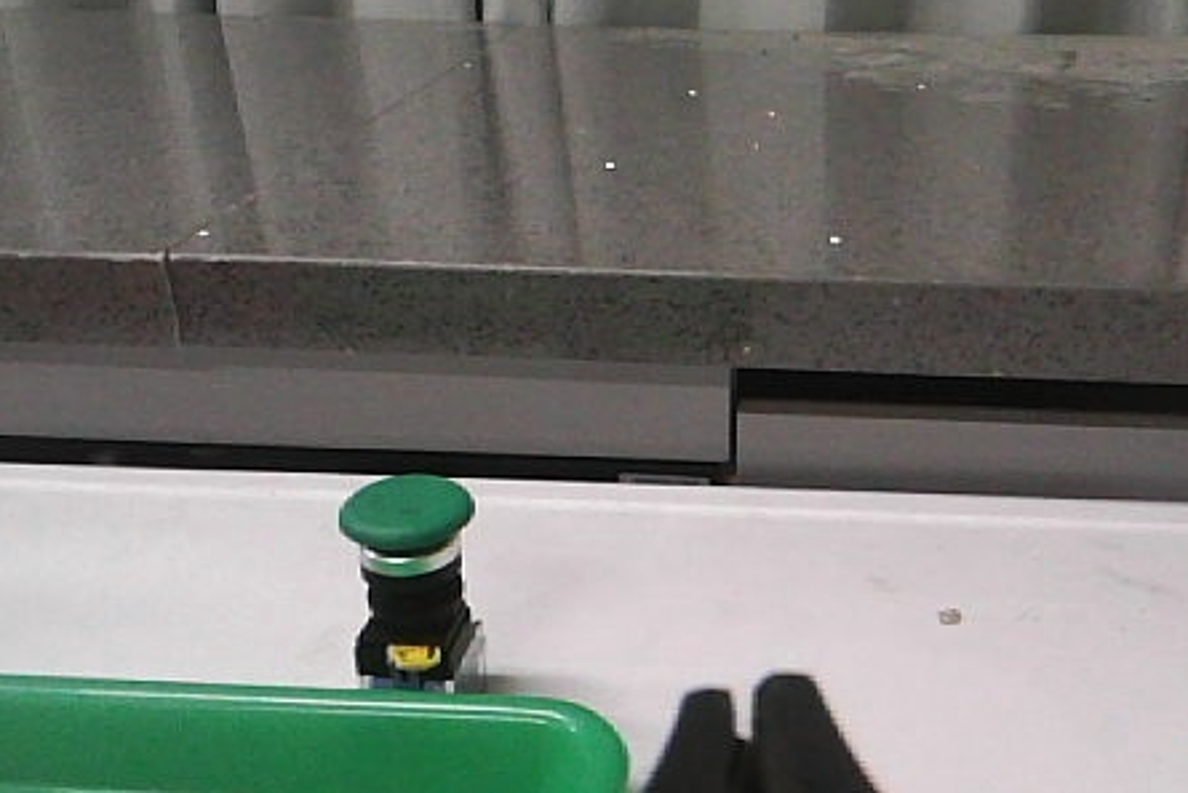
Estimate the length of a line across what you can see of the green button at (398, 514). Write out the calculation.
Actual span ≈ 3.8 cm
Edges: (339, 521), (475, 506)
Apparent span = √((475 − 339)² + (521 − 506)²) = 137 px
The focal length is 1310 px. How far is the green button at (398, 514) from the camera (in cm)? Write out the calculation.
Depth = focal length × actual span ÷ apparent span = 1310 × 3.8 ÷ 137 = 36.3 cm
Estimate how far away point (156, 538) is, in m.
0.52
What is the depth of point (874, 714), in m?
0.42
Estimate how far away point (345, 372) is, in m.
0.55
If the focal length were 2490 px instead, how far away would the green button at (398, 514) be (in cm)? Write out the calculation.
Depth = focal length × actual span ÷ apparent span = 2490 × 3.8 ÷ 137 = 69.1 cm
